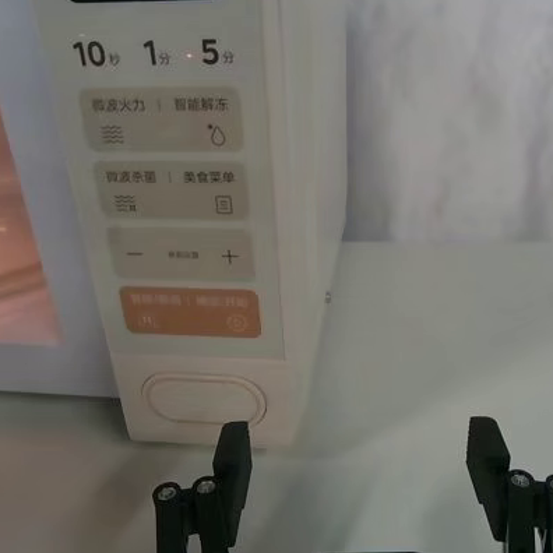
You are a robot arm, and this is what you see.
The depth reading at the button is 0.244 meters.
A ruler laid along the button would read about 0.055 meters.
